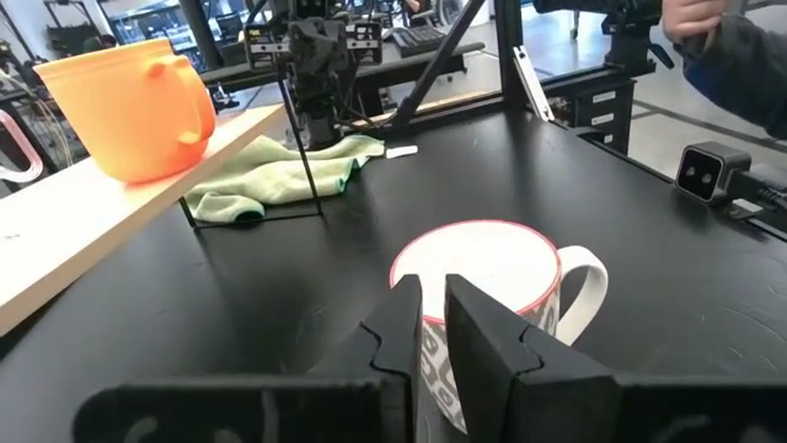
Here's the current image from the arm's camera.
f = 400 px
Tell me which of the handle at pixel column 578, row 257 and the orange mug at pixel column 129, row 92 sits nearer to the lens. The handle
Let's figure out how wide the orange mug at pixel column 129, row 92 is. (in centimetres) 9.6 cm
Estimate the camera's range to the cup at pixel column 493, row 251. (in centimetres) 20.1 cm
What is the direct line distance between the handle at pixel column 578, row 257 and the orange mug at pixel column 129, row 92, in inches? 11.8 in
